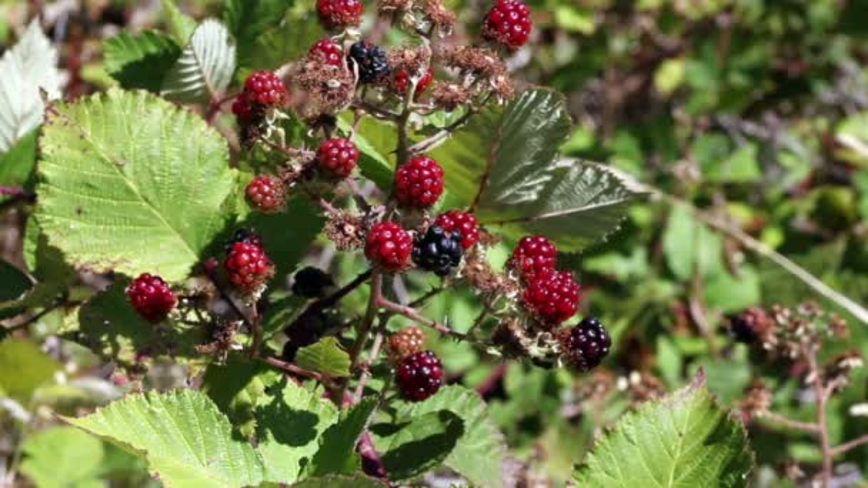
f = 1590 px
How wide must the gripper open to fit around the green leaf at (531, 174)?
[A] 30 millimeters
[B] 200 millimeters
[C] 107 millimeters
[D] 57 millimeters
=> [D] 57 millimeters
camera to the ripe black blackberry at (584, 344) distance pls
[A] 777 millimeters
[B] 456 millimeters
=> [B] 456 millimeters
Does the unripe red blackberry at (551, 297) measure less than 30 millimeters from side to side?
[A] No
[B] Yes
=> [B] Yes
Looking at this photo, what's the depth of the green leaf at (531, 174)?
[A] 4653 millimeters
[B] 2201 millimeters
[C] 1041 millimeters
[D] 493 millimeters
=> [D] 493 millimeters
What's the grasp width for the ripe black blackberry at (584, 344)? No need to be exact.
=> 15 millimeters
